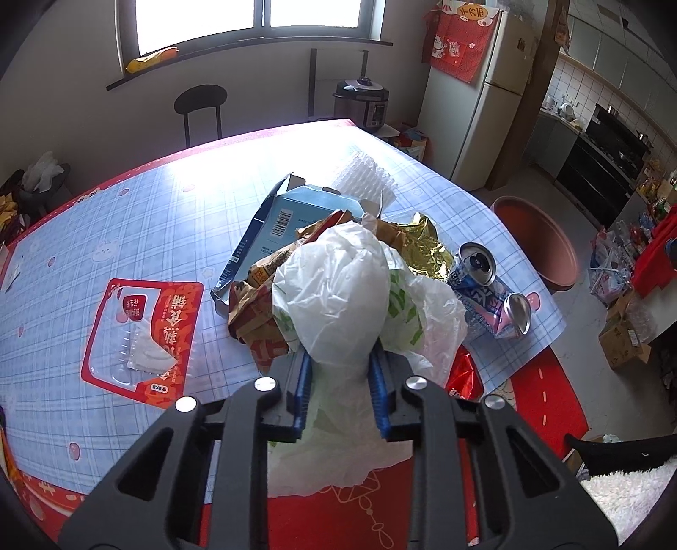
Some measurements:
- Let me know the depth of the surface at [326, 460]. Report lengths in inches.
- About 4.4 in
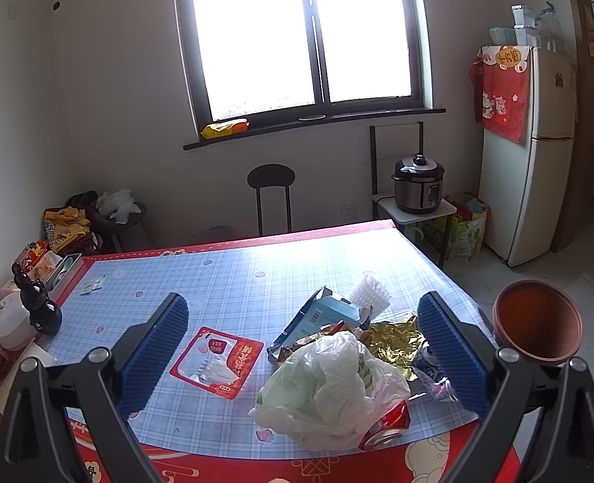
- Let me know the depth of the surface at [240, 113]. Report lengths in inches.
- About 58.6 in
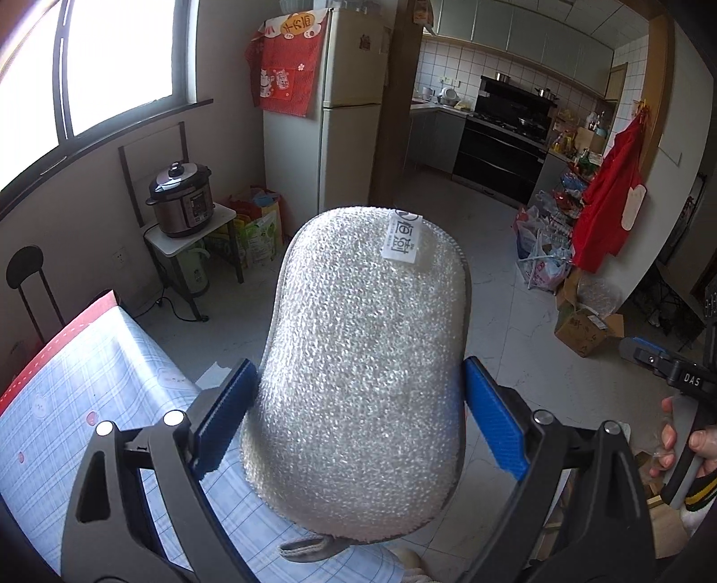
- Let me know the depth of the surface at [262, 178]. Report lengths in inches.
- About 63.8 in
